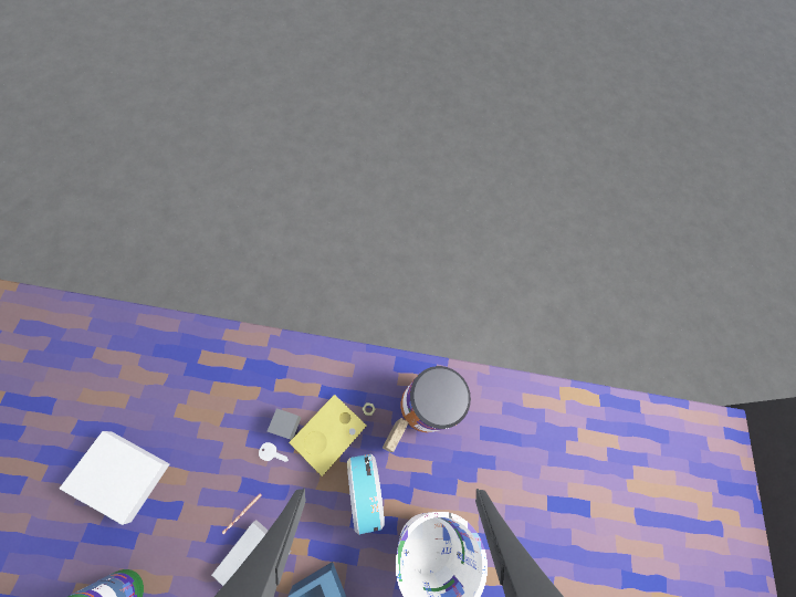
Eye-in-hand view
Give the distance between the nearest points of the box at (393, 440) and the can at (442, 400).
around 0.3 inches
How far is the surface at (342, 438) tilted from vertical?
around 90 deg
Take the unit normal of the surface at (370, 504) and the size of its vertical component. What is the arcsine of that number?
around 77 deg
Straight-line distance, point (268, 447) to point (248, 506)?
around 2.9 inches
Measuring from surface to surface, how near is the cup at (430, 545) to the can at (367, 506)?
around 0.9 inches
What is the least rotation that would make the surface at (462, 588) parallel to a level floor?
around 82 deg
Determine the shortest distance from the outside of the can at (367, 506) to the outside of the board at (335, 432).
around 0.7 inches
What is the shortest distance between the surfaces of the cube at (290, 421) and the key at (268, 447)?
around 0.5 inches
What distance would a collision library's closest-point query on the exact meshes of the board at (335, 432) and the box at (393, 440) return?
around 1.3 inches
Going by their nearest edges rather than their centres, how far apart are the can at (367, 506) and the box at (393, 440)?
around 0.6 inches
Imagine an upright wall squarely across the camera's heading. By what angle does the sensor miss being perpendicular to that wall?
around 22 deg
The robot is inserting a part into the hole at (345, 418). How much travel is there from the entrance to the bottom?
around 0.4 inches
